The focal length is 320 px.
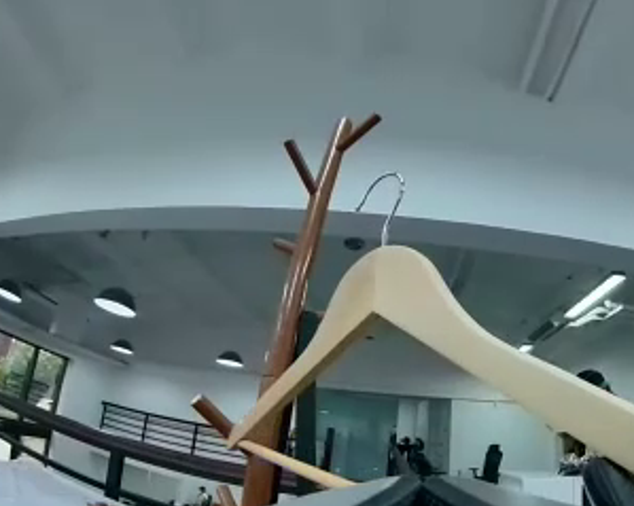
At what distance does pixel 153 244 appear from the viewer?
4.35 meters

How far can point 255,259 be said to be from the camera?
4.36 metres

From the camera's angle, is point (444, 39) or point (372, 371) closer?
point (444, 39)

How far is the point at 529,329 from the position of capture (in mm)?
4090

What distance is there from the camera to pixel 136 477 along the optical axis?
224.80 inches

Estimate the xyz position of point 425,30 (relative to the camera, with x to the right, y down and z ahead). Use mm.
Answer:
(598, -1477, 1876)

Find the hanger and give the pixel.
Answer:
(471, 339)

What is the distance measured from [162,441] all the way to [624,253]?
297.56 inches

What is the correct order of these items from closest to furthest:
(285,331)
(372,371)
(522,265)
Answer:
(285,331) → (522,265) → (372,371)

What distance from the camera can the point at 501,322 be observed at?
4.18m

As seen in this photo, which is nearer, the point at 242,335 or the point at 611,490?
the point at 611,490

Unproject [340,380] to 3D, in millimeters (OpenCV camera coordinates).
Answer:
(335, 2165, 5228)

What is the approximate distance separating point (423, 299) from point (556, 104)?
96.70 inches

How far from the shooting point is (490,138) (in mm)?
1678

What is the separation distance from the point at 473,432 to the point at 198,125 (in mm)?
5456

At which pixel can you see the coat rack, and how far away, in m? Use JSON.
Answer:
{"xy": [291, 299], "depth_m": 0.415}

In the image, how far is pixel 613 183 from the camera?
4.530ft

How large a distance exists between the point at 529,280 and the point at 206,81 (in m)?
3.85

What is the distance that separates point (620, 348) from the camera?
3162 mm
